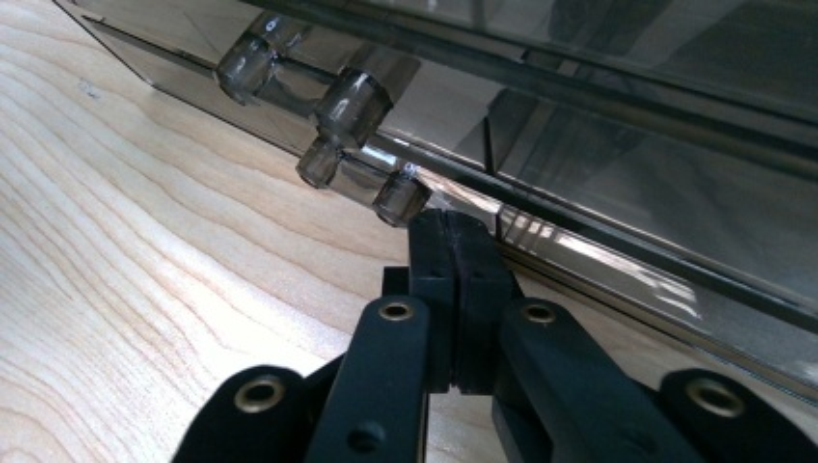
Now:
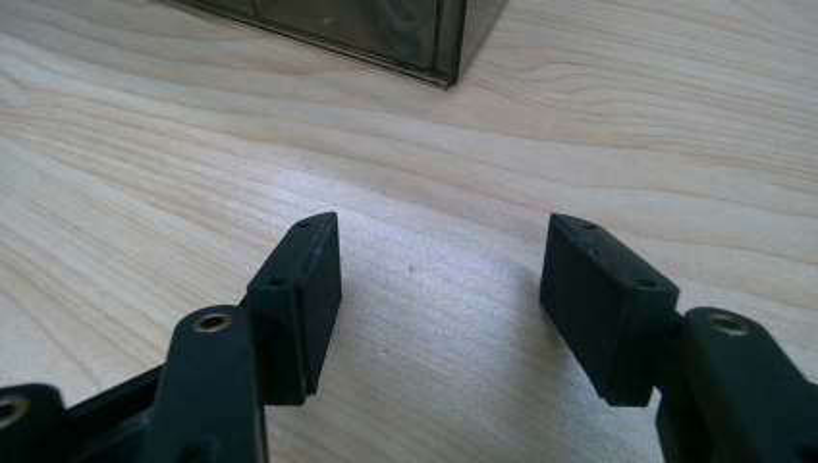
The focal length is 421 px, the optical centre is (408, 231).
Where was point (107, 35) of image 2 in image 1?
[298, 252]
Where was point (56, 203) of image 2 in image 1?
out of view
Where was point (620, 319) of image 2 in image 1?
on the gripper
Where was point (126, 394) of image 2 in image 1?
on the gripper
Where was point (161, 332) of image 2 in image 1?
out of view
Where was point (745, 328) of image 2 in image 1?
on the gripper
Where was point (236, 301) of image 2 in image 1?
on the gripper
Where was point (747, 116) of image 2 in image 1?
out of view
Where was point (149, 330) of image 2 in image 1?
out of view
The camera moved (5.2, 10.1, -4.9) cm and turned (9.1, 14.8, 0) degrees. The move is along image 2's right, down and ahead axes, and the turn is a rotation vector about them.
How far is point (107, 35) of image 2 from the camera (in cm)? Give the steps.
In image 1: (298, 252)
Lens distortion: small
With the camera's turn undone = (298, 252) rotated by (-9.1, -14.8, 0) degrees = (166, 327)
Disparity in y = 327 - 35 = 292 px
Pixels from centre = 327 - 231 = 96 px
Depth = (focal length × move down - pixels from centre × move ahead) / disparity = (421 × 10.1 - 96 × (-4.9)) / 292 = (4252.1 - (-470.4)) / 292 = 4722.5 / 292 = 16.2 cm
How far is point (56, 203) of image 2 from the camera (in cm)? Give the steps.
In image 1: out of view, so can't triangulate
Depth ≈ 12.2 cm
